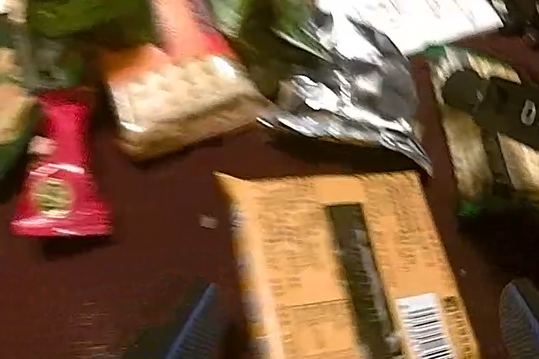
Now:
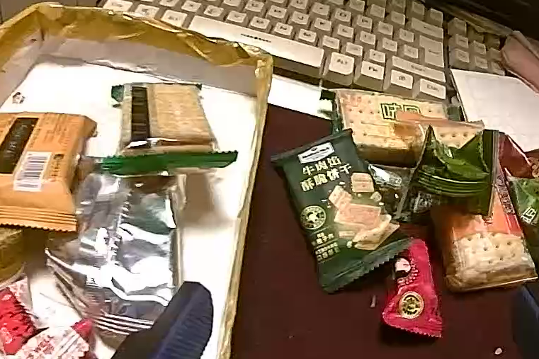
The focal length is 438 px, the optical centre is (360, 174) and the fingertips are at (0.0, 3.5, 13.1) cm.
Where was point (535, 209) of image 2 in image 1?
[239, 13]
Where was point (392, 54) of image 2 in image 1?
out of view
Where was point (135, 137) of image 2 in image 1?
out of view
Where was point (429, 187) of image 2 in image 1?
[47, 31]
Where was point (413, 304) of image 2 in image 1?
[59, 196]
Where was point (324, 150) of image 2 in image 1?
out of view
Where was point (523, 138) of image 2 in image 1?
out of view
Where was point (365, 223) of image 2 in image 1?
[5, 109]
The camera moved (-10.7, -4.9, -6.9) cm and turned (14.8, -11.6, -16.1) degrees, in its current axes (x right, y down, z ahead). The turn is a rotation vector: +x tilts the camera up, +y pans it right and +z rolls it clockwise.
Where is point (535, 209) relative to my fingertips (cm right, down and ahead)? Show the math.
Match in image 1: (239, 13)
Lens distortion: too large to triangulate
Depth by eye ≈ 25.0 cm
Right of the camera ≈ 10.7 cm
Down from the camera ≈ 2.2 cm
From the fingertips = (right, down, depth) - fingertips = (10.7, 2.2, 25.0) - (0.0, 3.5, 13.1) = (10.7, -1.3, 11.9) cm
If I closed now, would that point be between the fingertips? no
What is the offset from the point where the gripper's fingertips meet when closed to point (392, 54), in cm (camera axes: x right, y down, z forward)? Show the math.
Match in image 1: out of view, so can't triangulate
Depth by eye ≈ 33.9 cm
Right of the camera ≈ 2.5 cm
Down from the camera ≈ -9.5 cm
From the fingertips = (right, down, depth) - fingertips = (2.5, -9.5, 33.9) - (0.0, 3.5, 13.1) = (2.5, -13.0, 20.8) cm
If I closed now, would that point be between the fingertips? no
